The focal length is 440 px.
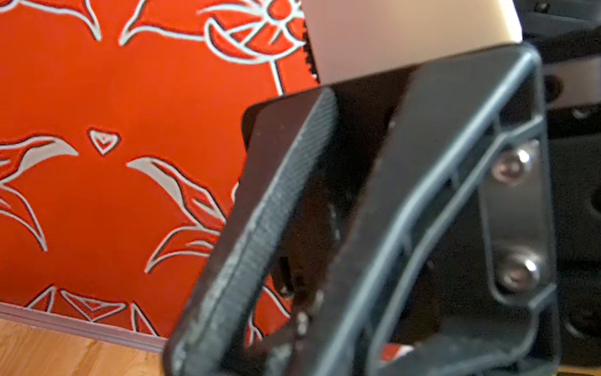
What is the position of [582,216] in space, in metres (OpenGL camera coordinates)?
(0.068, -0.007, -0.128)

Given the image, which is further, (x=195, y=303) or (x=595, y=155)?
(x=595, y=155)

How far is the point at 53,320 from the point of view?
0.595m

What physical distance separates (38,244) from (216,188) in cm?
29.8

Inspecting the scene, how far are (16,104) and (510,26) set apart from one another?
613mm

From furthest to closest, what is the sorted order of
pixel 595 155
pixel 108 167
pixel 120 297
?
pixel 120 297, pixel 108 167, pixel 595 155

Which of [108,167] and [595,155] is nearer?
[595,155]

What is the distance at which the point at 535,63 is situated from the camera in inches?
4.21

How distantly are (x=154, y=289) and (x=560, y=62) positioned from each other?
2.102ft

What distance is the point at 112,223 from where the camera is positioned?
0.620 m

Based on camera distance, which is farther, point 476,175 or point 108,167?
point 108,167

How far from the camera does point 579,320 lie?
12.7 centimetres

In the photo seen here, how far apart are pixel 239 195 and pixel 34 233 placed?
0.646 meters

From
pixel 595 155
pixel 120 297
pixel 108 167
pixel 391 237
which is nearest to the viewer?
pixel 391 237

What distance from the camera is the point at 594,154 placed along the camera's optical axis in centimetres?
12.5

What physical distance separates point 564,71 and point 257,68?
0.474m

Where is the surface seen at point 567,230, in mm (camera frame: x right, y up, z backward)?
(66, -11, -129)

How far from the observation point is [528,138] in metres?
0.105

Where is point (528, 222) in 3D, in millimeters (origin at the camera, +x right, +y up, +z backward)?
(47, -7, -106)

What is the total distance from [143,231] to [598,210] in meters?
0.592

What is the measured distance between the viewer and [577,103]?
4.91 inches

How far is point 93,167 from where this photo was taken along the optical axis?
1.929ft

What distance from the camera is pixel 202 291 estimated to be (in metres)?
0.085
